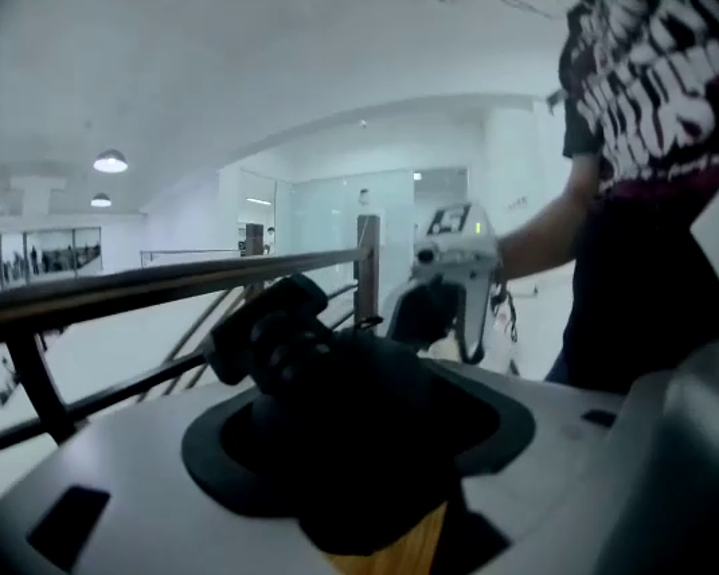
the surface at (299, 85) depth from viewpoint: 5 ft.
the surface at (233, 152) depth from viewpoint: 6 ft.
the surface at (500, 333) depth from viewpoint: 5 ft.
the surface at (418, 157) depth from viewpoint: 9 ft.
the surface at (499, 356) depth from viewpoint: 5 ft.
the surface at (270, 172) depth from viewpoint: 11 ft.
